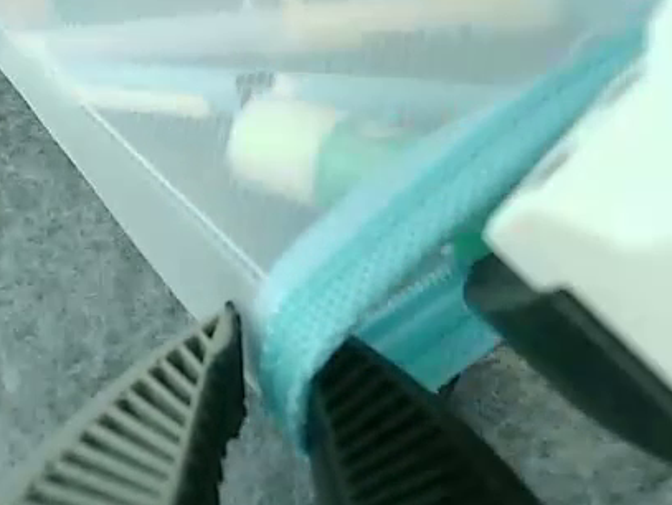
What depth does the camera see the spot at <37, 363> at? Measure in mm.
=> Approximately 177 mm.
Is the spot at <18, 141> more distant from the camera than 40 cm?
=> No.
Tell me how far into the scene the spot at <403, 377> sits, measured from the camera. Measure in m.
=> Approximately 0.109 m.
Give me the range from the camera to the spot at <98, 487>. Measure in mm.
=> Approximately 87 mm.
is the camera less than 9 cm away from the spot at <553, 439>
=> No.
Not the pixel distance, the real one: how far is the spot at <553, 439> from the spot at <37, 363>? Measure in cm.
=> Approximately 12.2 cm.
